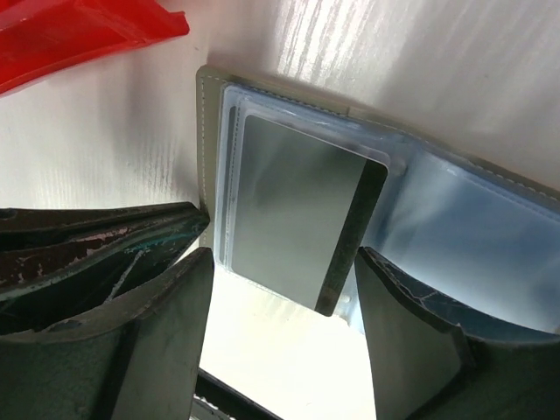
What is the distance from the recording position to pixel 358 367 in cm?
20.7

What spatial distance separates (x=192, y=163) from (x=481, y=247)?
0.414 ft

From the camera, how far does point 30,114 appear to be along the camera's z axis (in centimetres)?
20.9

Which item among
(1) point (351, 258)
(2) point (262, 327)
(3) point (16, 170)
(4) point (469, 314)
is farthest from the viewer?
(3) point (16, 170)

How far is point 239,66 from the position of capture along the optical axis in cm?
14.2

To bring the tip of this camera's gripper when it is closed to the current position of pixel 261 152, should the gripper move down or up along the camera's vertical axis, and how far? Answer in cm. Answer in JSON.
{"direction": "up", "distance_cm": 4.1}

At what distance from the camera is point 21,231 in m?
0.134

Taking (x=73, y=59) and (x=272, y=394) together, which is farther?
(x=272, y=394)

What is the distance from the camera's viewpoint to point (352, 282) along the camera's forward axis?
17.3 centimetres

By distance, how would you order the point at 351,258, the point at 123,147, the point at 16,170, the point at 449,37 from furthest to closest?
1. the point at 16,170
2. the point at 123,147
3. the point at 351,258
4. the point at 449,37

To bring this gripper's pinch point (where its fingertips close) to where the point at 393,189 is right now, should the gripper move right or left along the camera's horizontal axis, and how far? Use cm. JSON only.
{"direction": "right", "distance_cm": 4.1}

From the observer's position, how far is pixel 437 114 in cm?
12.1

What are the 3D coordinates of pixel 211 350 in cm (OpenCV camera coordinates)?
(-4.8, 9.8, 26.5)

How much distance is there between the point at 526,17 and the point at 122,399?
13.1 cm

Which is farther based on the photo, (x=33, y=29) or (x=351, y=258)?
(x=351, y=258)

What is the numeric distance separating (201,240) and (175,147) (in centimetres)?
5.0

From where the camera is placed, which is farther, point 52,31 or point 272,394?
point 272,394

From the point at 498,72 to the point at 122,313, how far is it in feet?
0.390

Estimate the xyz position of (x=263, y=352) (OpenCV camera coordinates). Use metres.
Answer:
(-0.010, 0.090, 0.238)

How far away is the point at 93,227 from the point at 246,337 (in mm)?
124

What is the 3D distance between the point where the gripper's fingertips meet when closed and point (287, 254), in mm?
29

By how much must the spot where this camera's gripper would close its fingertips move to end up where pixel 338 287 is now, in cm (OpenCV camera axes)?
(2.6, 1.9, 2.8)

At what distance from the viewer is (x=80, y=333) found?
67 millimetres

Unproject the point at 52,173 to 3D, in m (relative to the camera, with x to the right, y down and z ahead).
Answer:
(-0.137, -0.022, 0.230)

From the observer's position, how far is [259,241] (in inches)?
7.13

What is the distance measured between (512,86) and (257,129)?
3.42 inches

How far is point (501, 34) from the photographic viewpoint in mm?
103
